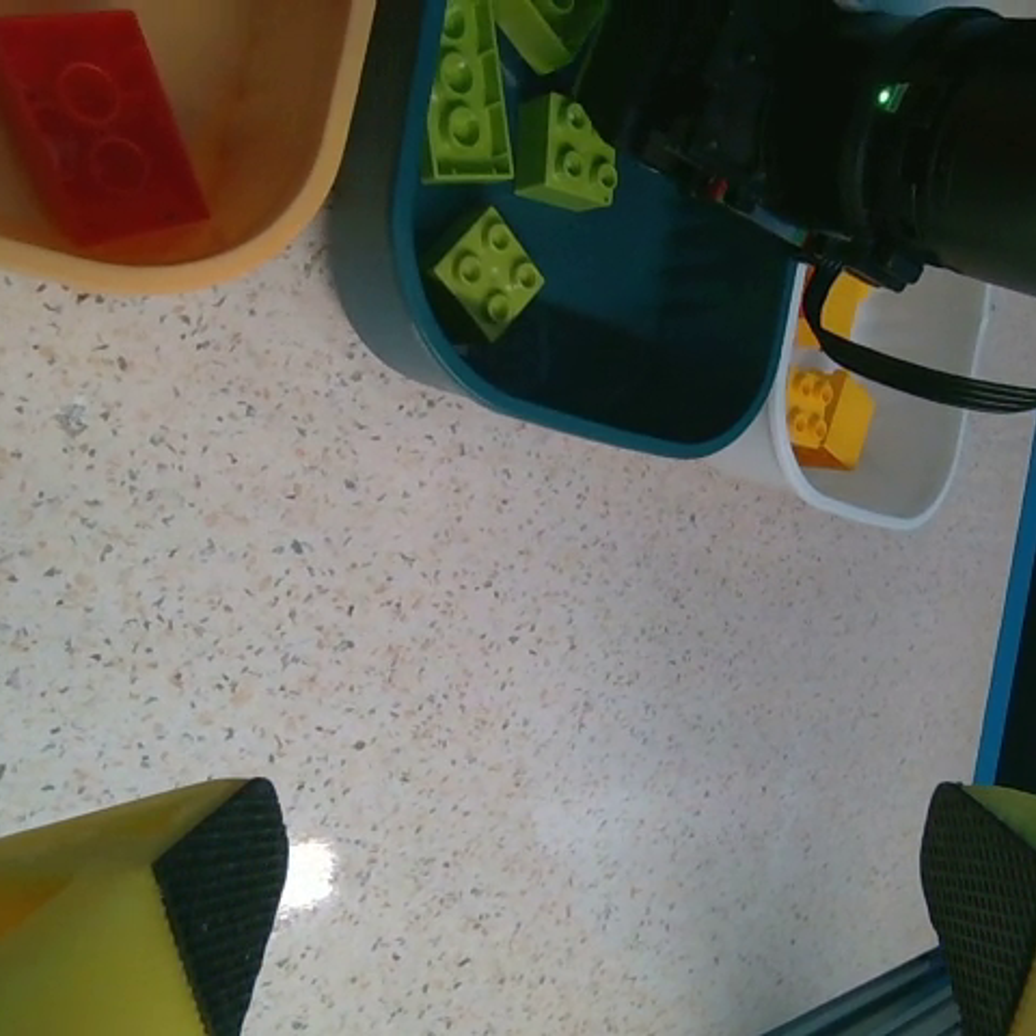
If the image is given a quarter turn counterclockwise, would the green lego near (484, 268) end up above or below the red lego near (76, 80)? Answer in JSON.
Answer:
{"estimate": "above"}
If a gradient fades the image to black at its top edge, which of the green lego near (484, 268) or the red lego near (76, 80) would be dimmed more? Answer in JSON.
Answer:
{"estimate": "the red lego"}
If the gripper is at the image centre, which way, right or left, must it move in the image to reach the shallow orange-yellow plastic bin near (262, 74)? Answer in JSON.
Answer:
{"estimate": "left"}
